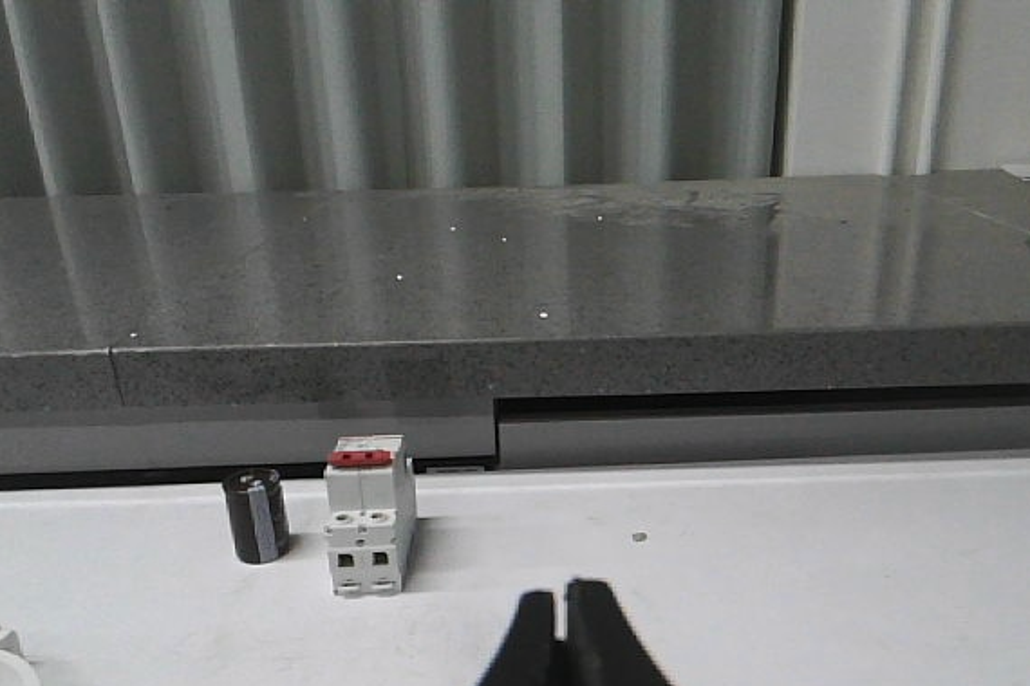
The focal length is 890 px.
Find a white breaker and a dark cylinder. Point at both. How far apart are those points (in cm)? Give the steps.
White breaker: at (369, 531), depth ≈ 44.4 cm
Dark cylinder: at (252, 491), depth ≈ 47.8 cm
Difference across the image ≈ 7.2 cm
Depth difference = 47.8 - 44.4 = 3.4 cm
Distance = √(difference across the image² + depth difference²) = √(7.2² + 3.4²) = 8.0 cm
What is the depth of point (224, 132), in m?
1.094
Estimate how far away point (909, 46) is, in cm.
106.2
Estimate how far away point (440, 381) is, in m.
0.544
